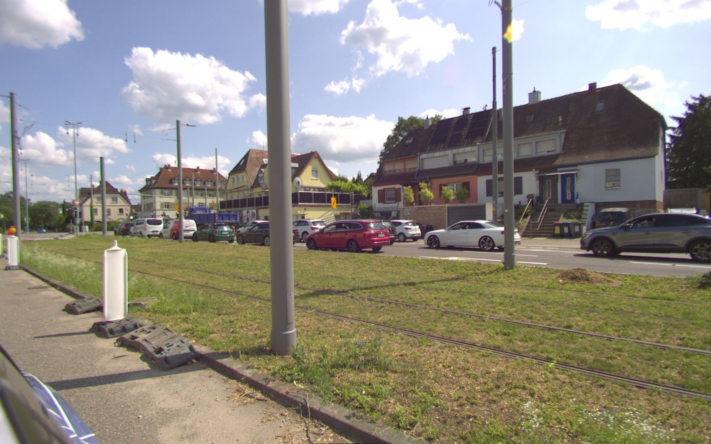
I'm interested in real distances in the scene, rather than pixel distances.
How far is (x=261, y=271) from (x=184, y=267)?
355 cm

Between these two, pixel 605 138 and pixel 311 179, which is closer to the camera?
pixel 605 138

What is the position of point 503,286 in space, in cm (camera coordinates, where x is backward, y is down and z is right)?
(-859, 150, 356)

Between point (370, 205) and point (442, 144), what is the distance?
9962 mm

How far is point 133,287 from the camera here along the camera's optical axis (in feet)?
28.4

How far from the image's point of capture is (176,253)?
20.4 m

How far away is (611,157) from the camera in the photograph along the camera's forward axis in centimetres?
2441

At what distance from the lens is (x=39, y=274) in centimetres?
1143

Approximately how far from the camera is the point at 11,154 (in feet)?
66.1

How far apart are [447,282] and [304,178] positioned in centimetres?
3937

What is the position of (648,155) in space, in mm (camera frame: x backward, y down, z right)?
(-23026, -3932, 18576)

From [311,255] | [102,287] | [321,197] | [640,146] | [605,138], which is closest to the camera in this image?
[102,287]

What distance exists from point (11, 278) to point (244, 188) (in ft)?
152

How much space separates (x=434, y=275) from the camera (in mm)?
10523

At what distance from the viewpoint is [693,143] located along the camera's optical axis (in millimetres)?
55202

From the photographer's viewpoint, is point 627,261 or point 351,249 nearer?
point 627,261

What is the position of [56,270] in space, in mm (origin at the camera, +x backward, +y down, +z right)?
(-11675, 1537, -9259)

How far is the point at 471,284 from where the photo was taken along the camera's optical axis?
908cm

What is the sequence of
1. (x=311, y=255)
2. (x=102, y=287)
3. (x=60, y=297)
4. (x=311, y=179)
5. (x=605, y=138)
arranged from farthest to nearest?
1. (x=311, y=179)
2. (x=605, y=138)
3. (x=311, y=255)
4. (x=102, y=287)
5. (x=60, y=297)

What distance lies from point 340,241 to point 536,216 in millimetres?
15305

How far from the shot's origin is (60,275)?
35.2ft

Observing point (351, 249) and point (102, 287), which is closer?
point (102, 287)

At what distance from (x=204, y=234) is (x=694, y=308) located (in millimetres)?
25851
